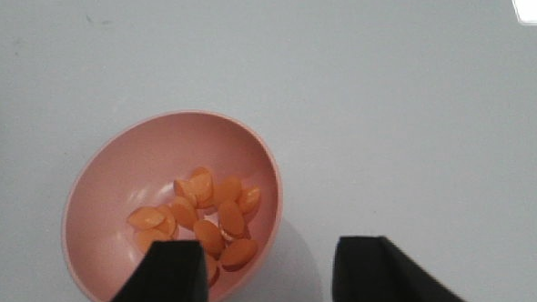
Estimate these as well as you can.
> How far must you still advance to be level with the bowl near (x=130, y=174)? Use a full sentence.
The fingertips would draw even with the bowl after a forward move of 7.7 in.
> how much to nudge the hand left or right for the bowl
Use a full sentence.
In the left-right direction, the bowl is displaced from the claw by 3.8 in left.
